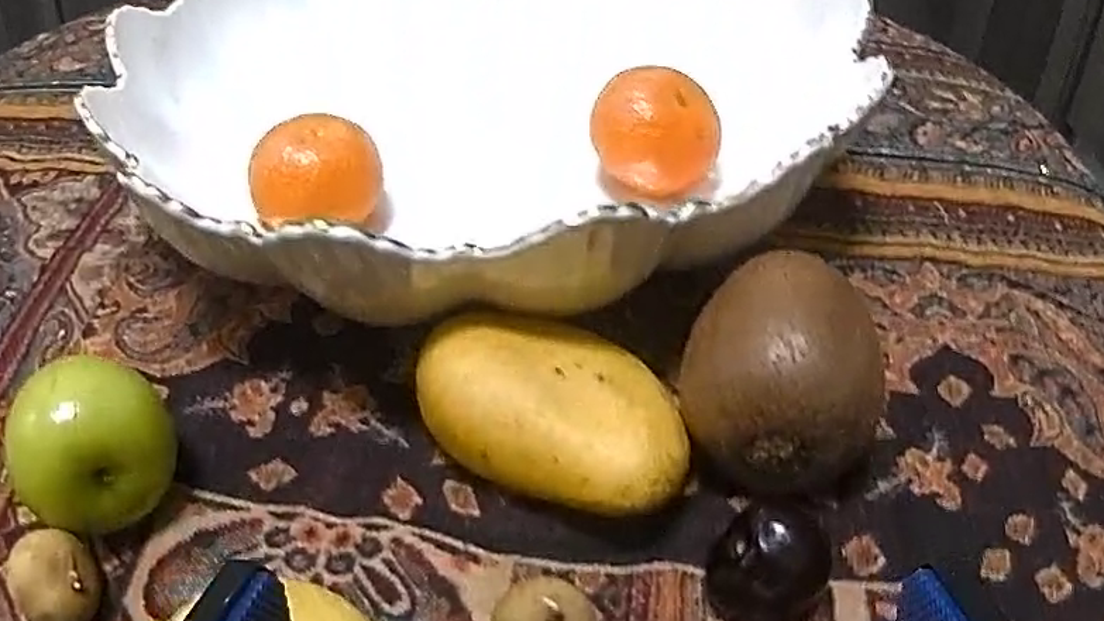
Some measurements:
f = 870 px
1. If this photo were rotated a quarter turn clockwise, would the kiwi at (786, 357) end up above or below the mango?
Below.
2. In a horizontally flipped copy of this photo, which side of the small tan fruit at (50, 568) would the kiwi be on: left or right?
Left.
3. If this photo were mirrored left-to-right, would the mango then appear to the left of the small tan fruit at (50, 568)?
Yes.
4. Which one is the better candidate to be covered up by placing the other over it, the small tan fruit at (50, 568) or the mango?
The small tan fruit.
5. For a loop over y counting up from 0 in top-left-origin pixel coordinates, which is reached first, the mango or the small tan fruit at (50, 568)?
The mango.
